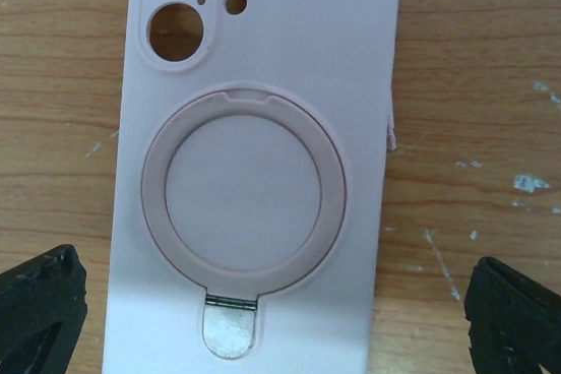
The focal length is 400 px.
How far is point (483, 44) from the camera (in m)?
0.113
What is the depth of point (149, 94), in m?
0.112
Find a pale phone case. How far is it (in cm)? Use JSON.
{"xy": [253, 139], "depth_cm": 10.8}
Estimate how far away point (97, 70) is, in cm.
12.7
